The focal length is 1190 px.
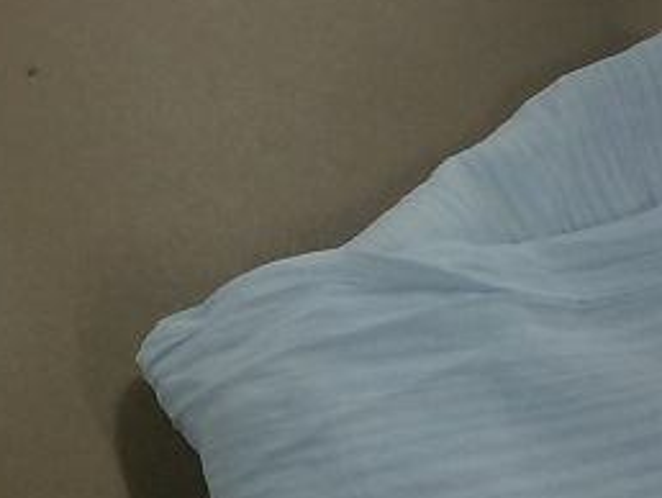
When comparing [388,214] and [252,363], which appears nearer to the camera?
[252,363]

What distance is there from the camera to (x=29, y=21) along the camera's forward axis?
1.091ft

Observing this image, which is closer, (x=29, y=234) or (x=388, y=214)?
(x=29, y=234)

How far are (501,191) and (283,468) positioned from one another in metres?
0.111

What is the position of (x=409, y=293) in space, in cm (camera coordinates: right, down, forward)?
(2.0, 1.2, 31.2)

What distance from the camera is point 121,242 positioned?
0.302 meters

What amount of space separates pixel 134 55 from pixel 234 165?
45 millimetres

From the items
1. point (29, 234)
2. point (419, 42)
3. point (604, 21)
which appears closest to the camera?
point (29, 234)

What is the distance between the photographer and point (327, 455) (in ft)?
0.914

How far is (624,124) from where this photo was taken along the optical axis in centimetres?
36.5

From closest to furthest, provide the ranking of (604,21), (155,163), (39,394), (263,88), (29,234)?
(39,394) → (29,234) → (155,163) → (263,88) → (604,21)

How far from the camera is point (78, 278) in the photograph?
293 millimetres

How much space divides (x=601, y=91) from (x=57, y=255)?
0.553 ft

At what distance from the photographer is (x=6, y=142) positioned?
0.308 m

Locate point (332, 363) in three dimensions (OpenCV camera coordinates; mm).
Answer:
(0, 28, 291)

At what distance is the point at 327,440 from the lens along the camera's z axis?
281 mm

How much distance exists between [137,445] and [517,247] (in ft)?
0.397

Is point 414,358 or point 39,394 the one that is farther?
point 414,358

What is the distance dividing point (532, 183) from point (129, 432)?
0.138m

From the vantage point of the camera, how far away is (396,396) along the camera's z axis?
0.969 feet

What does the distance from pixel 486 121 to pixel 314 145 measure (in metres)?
0.056

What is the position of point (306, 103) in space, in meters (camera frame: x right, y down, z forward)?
(-0.007, -0.042, 0.345)

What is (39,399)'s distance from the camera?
0.273 meters
